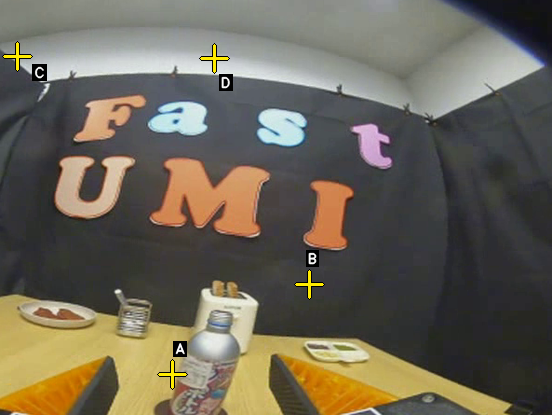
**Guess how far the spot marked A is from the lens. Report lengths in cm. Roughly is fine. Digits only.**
40

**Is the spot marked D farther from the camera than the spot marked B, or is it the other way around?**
spot marked D

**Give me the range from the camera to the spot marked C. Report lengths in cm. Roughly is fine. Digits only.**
99

